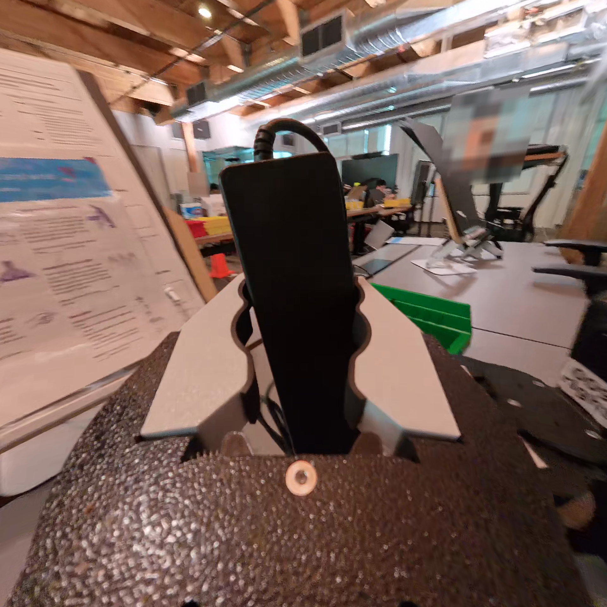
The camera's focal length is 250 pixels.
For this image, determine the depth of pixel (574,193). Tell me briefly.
Estimated at 4.55 m.
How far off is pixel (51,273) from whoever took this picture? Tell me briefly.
0.29 m or so.
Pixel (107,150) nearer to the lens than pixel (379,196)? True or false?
true
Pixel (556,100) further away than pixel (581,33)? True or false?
true
